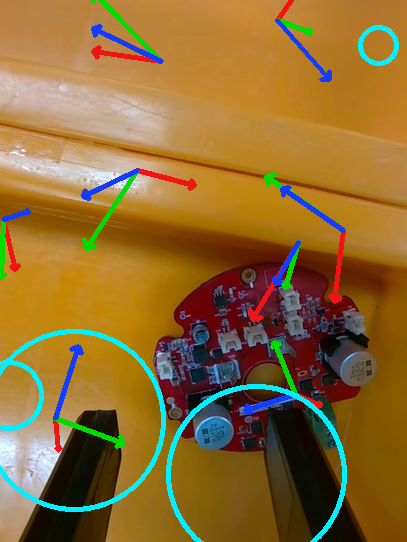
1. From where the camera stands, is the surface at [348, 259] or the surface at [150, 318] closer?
the surface at [348, 259]
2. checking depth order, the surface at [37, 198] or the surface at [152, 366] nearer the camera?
the surface at [37, 198]
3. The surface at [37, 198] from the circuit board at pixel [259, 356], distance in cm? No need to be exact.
about 11 cm
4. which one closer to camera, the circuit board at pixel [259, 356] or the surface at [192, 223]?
the surface at [192, 223]
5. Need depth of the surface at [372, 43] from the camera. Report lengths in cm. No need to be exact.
about 14 cm
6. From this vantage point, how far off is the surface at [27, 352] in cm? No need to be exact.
about 15 cm
